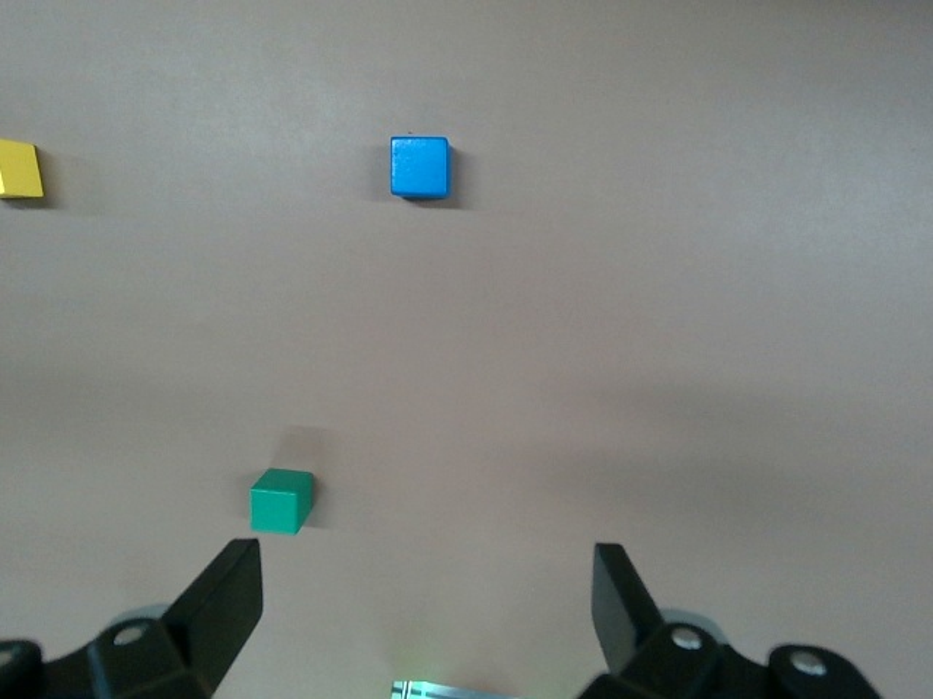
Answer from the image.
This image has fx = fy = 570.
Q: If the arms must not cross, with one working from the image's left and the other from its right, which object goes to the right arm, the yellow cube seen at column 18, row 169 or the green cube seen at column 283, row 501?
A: The green cube.
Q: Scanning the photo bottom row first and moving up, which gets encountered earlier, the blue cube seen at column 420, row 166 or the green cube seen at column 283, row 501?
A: The green cube.
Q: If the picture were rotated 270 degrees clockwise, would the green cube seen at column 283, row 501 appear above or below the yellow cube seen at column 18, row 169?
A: Above.
